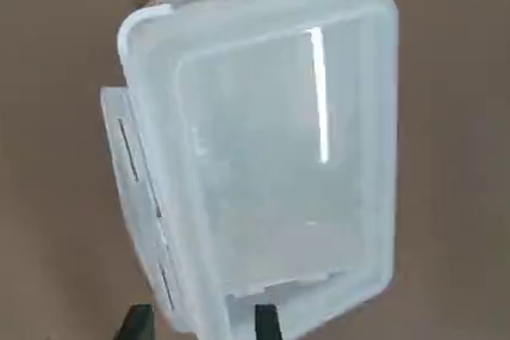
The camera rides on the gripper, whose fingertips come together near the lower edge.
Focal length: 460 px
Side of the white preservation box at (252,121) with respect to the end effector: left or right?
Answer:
right
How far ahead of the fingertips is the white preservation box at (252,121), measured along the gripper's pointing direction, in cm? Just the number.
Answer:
13.0
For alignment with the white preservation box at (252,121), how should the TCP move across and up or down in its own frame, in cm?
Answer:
right: 2.0, then up: 6.4
